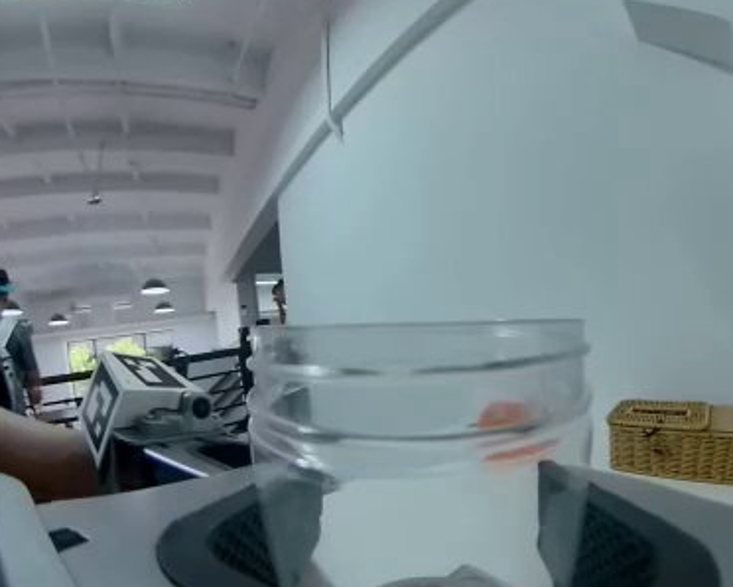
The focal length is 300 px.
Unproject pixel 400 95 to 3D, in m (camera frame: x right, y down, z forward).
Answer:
(0.103, -0.753, 1.019)

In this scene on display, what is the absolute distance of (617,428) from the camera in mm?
359

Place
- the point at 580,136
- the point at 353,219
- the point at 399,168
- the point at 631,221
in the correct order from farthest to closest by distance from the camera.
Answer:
the point at 353,219 → the point at 399,168 → the point at 580,136 → the point at 631,221

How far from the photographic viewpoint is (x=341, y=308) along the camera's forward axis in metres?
1.464

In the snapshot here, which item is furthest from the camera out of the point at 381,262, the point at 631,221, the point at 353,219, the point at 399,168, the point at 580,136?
the point at 353,219

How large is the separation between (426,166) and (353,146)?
0.532 m

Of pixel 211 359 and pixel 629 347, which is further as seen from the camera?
pixel 211 359

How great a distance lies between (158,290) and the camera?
5.275 meters

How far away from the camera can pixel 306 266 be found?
1.826 meters

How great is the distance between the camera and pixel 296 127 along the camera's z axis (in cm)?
176.2

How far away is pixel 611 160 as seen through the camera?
1.497ft

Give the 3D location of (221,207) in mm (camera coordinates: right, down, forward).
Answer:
(-2195, -1276, 4358)

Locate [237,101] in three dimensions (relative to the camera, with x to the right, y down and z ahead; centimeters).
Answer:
(-129.1, -181.5, 258.2)

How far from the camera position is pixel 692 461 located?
242 mm

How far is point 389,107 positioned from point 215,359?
287.8cm

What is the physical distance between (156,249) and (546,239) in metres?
6.092

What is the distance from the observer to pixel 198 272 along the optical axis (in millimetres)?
5641

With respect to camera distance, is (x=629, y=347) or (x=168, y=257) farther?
(x=168, y=257)

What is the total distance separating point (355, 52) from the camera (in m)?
1.194

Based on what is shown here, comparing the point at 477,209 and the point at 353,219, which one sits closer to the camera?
the point at 477,209

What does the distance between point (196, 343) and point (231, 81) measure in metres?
4.764

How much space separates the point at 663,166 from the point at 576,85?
282 mm

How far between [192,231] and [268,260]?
7.183 ft
